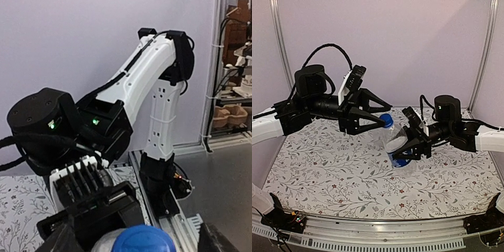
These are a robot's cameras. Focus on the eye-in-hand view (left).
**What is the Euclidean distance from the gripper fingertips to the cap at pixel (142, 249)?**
0.8 centimeters

